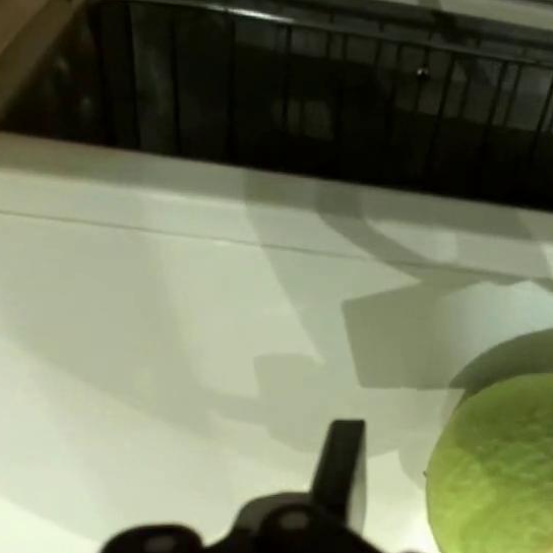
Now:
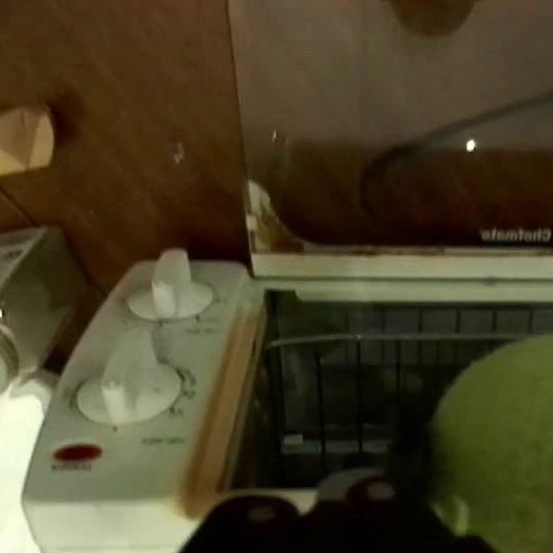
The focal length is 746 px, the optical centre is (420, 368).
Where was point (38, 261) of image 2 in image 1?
out of view
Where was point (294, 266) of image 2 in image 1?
out of view
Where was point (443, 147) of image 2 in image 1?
out of view
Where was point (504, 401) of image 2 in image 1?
moved
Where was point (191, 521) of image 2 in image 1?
out of view
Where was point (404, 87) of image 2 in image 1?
out of view
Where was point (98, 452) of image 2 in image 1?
out of view
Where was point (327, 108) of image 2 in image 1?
out of view
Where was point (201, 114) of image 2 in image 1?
out of view
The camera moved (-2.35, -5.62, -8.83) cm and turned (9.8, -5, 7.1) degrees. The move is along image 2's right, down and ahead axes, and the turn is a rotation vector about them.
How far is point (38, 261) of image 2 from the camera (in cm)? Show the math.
Match in image 1: out of view, so can't triangulate
Estimated depth ~ 37.7 cm
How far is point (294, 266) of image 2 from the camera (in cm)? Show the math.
Match in image 1: out of view, so can't triangulate
Estimated depth ~ 39.5 cm
